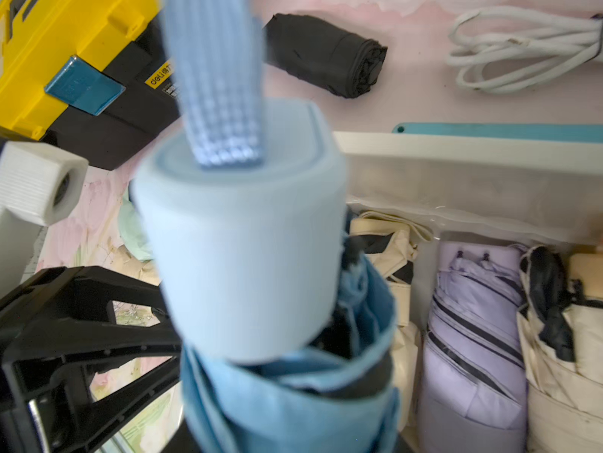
Could you estimate how far the surface at [56, 303] is from the camera?
Answer: 12.7cm
How far does the camera sit from the surface at [10, 70]?
Answer: 25.9cm
farther from camera: the surface at [117, 207] or the surface at [478, 231]?
Answer: The surface at [117, 207]
Find the depth of the surface at [116, 345].
Answer: 11.3cm
Need depth of the surface at [404, 268] from the camera.
Answer: 21.6cm
Range to the surface at [464, 233]?
Answer: 21.9cm
